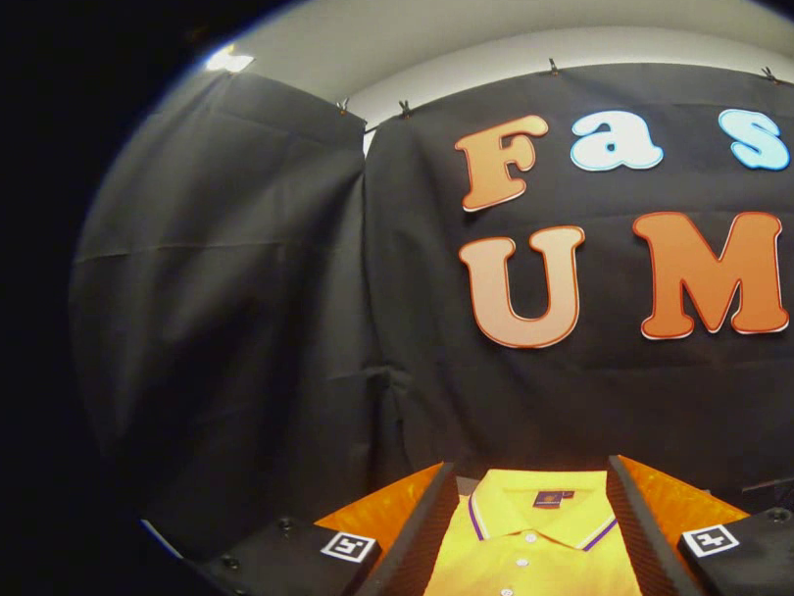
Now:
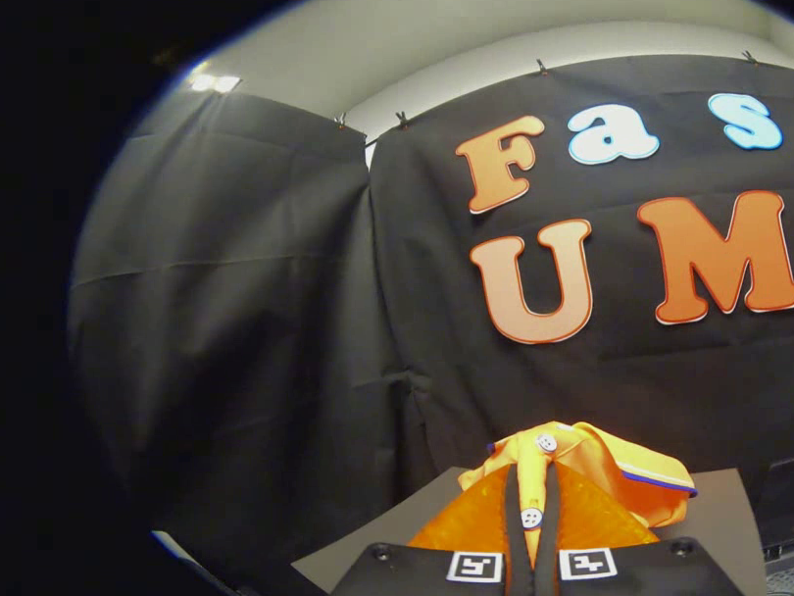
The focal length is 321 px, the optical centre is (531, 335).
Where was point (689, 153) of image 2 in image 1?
[692, 167]
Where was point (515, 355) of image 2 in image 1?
[497, 357]
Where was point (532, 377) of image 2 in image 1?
[513, 381]
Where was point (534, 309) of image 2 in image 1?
[520, 313]
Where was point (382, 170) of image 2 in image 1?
[379, 159]
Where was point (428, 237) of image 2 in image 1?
[419, 232]
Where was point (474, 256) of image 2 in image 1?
[464, 254]
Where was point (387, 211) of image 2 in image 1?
[380, 202]
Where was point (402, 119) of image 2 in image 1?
[404, 108]
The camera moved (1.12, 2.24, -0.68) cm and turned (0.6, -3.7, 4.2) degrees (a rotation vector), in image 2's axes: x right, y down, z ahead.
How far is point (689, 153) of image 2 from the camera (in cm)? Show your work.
In image 1: (692, 167)
Lens distortion: too large to triangulate
Depth ≈ 62.7 cm
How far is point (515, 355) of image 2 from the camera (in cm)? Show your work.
In image 1: (497, 357)
Lens distortion: small
Corrected for the turn = (497, 357) rotated by (-0.6, 3.7, -4.2) degrees = (520, 362)
Parallax in y = 362 - 355 = 7 px, too small to triangulate
Depth ≈ 88.6 cm
